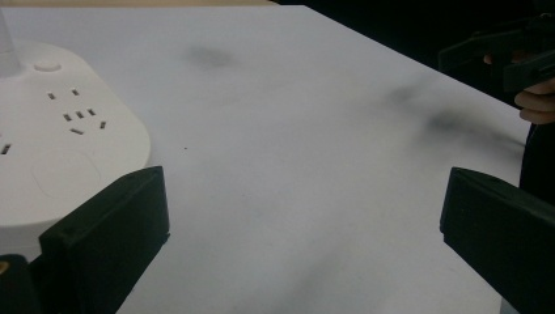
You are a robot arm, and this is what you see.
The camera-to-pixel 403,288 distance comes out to 17.4 centimetres.
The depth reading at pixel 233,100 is 28.2 centimetres.
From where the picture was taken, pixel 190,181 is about 19.4 centimetres away.
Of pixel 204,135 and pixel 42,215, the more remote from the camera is pixel 204,135.
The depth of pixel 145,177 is 8.1 centimetres.
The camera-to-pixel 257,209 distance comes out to 19.1 centimetres.
